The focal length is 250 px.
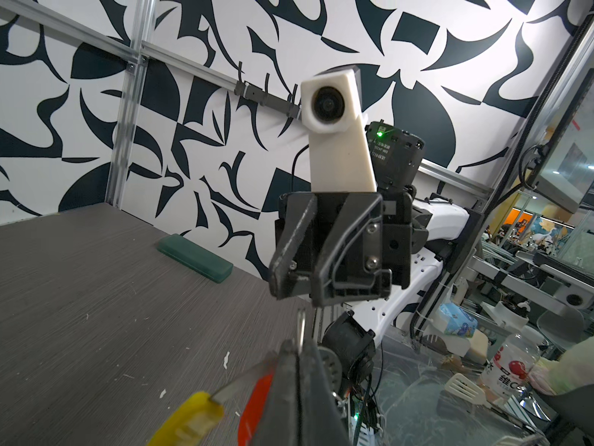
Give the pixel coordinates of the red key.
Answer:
(258, 398)

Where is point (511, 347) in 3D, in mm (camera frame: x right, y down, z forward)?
(527, 285, 622)

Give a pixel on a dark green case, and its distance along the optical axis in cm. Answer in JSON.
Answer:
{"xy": [194, 257], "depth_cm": 64.9}

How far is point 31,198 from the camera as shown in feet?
1.94

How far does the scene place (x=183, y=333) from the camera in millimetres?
475

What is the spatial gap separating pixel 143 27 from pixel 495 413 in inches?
50.42

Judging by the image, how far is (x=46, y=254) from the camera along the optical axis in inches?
20.05

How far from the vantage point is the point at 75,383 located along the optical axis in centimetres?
34.5

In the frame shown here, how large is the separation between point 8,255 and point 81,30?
0.46 meters

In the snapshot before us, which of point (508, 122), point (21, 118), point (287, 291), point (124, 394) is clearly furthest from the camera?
point (508, 122)

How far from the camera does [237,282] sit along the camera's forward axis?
26.58 inches

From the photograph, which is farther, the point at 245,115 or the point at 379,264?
the point at 245,115

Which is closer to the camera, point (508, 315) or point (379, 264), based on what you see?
point (379, 264)

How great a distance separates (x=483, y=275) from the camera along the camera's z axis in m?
0.70

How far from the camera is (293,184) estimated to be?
0.72 m

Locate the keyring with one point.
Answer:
(302, 328)

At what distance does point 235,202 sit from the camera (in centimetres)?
76.5

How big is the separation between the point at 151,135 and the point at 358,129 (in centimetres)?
79.3

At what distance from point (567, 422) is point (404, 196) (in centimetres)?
158.9

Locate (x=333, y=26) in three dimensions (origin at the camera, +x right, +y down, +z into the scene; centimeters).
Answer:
(9.3, -46.3, 61.1)
